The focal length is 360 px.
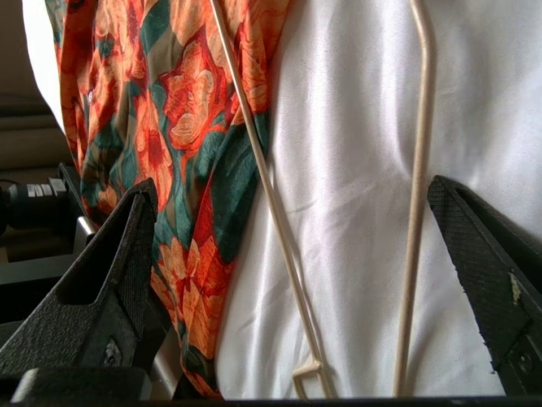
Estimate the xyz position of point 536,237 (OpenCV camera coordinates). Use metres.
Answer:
(0.068, 0.009, 0.093)

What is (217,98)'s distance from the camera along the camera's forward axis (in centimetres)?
20.8

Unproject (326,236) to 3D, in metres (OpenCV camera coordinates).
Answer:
(0.023, 0.014, 0.153)

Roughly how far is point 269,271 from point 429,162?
105 mm

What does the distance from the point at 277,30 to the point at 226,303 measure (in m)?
0.163

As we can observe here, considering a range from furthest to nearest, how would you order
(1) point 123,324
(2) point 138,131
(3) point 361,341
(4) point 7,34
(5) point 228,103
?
(4) point 7,34 > (2) point 138,131 > (5) point 228,103 > (3) point 361,341 > (1) point 123,324

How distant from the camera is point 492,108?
0.315 ft

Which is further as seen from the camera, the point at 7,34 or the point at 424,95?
the point at 7,34

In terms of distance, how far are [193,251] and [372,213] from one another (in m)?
0.144

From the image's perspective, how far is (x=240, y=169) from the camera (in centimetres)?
19.5

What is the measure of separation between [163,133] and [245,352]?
0.154 meters

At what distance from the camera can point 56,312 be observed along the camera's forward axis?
0.070 meters

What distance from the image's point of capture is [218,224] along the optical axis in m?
0.211

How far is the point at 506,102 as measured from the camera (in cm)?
9.4

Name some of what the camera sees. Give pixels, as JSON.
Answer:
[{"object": "hanger", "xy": [418, 186]}]

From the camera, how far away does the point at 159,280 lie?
0.349 meters

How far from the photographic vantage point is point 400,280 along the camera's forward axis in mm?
127

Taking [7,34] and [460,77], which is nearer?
[460,77]
